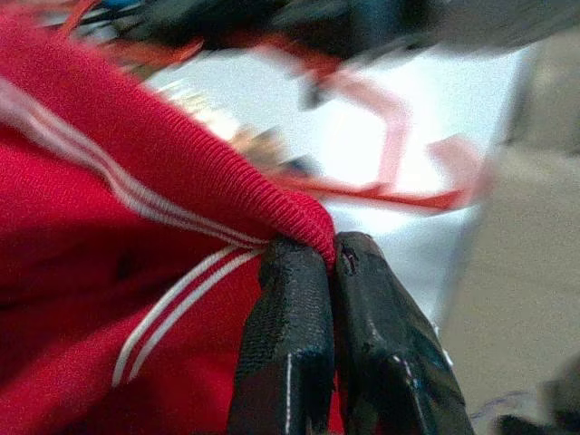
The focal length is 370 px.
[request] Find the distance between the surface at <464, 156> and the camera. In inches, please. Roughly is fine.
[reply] Its depth is about 13 inches.
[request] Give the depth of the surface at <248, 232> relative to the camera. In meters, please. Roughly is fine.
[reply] Close to 0.09 meters.
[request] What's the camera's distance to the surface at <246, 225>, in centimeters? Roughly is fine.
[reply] Maybe 9 centimeters.
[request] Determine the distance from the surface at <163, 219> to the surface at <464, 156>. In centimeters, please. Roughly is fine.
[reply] Close to 29 centimeters.
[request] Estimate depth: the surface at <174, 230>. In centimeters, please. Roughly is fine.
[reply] It's about 11 centimeters away.
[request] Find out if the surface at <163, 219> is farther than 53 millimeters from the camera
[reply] Yes
